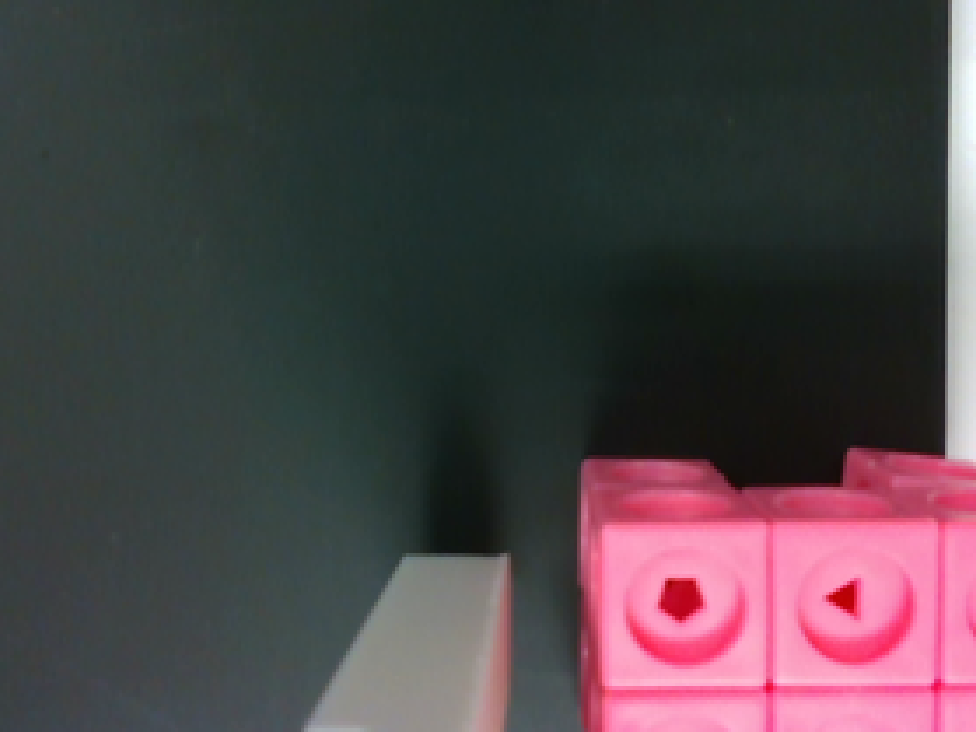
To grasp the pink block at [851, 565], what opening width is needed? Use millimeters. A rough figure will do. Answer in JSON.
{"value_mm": 19}

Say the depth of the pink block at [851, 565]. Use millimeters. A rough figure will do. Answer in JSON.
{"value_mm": 125}

